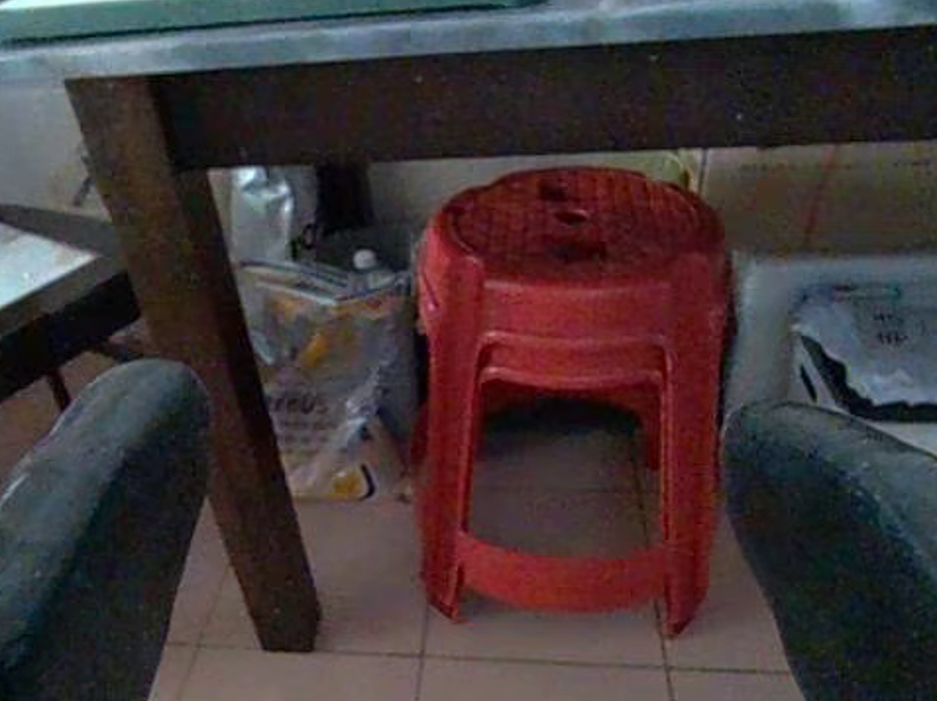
The span of the red stool seen at (574, 279) from edge to edge is 28 cm.
From the lens, the red stool seen at (574, 279) is about 71 cm away.
Based on the photo, the length of the red stool seen at (574, 279) is estimated at 48 cm.
